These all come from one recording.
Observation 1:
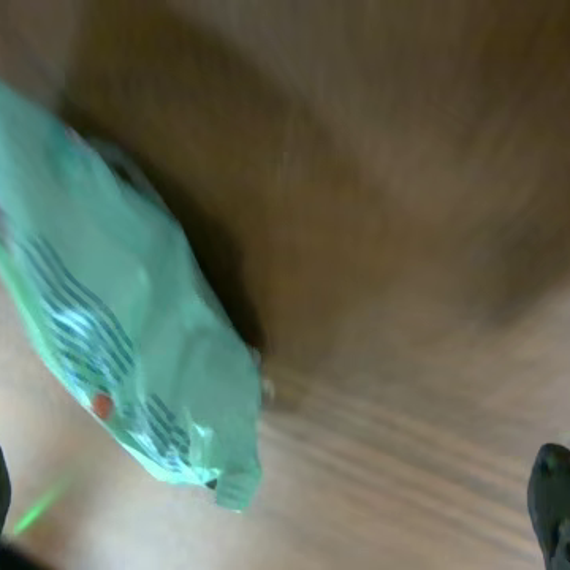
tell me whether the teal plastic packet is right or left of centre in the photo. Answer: left
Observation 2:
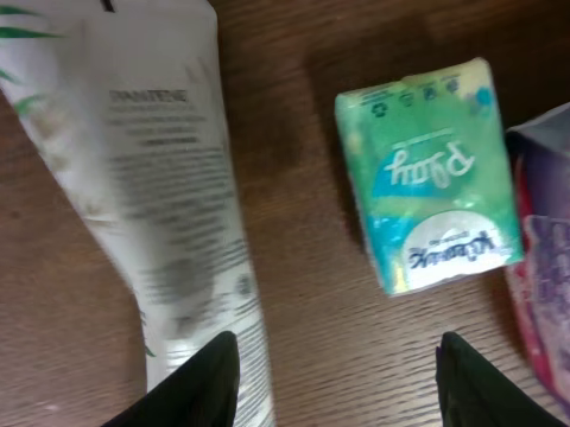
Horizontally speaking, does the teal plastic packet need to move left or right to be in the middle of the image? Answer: left
